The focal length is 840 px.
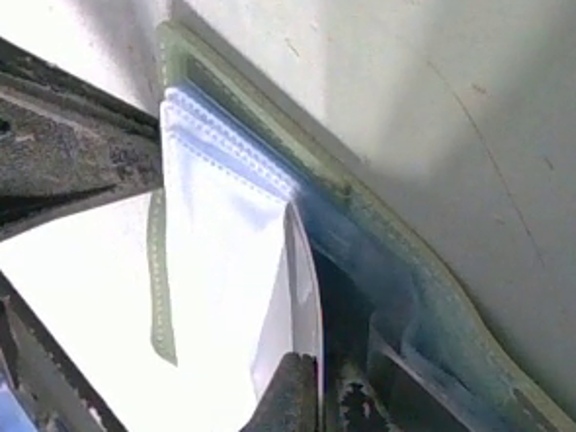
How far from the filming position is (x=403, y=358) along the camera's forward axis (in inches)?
5.43

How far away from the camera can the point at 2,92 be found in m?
0.17

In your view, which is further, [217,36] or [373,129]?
[217,36]

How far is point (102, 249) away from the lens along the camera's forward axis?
27.0 centimetres

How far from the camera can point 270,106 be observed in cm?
15.1

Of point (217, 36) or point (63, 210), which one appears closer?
point (217, 36)

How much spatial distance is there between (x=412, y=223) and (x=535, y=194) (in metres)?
0.03

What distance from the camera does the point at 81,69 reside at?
0.22 metres

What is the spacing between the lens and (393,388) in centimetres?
14.2

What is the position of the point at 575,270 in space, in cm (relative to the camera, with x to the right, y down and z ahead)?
(3.7, 0.7, 10.6)

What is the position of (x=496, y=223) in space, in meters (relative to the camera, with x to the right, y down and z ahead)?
(0.029, 0.001, 0.115)

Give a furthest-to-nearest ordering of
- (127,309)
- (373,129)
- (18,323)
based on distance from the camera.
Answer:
(18,323), (127,309), (373,129)

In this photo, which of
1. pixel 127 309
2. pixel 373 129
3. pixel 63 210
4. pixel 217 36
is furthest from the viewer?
pixel 127 309

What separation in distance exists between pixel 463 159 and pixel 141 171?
9.0 centimetres

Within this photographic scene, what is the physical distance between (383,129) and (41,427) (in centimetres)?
39.8

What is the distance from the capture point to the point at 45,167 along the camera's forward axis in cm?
18.3

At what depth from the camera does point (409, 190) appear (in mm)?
129

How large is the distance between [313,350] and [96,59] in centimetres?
10.5

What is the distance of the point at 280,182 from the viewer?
0.493 ft

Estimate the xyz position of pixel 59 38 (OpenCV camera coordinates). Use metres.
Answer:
(-0.060, -0.047, 0.229)

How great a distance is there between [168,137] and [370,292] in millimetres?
57

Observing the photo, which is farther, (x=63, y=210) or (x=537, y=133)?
(x=63, y=210)
